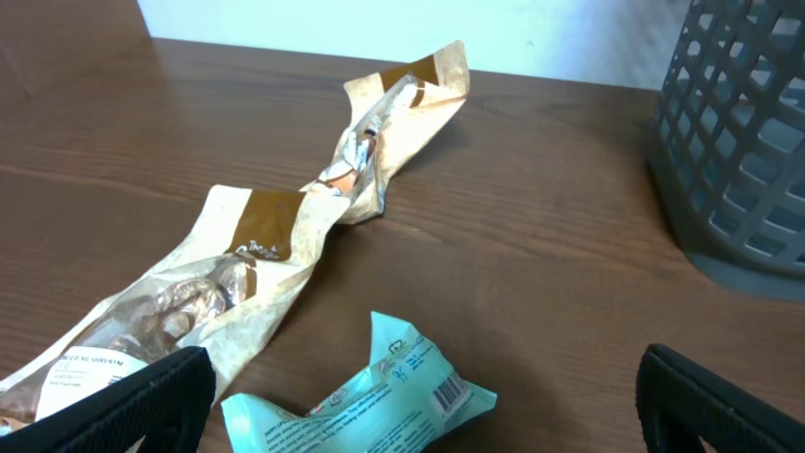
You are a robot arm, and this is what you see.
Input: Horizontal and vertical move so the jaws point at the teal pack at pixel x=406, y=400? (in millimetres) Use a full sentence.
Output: Centering the claw on the teal pack at pixel x=406, y=400 means moving it 2 mm right and 83 mm down.
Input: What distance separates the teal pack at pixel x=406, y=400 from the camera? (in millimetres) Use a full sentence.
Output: The depth at the teal pack at pixel x=406, y=400 is 189 mm.
